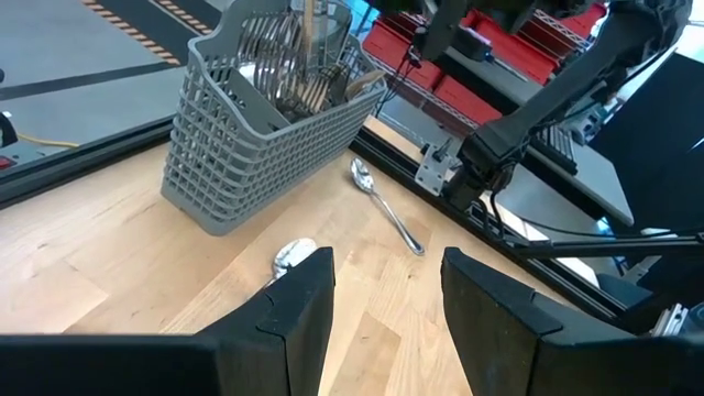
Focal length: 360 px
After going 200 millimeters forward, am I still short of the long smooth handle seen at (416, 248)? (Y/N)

Y

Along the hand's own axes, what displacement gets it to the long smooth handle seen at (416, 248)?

75 millimeters right / 178 millimeters down / 355 millimeters forward

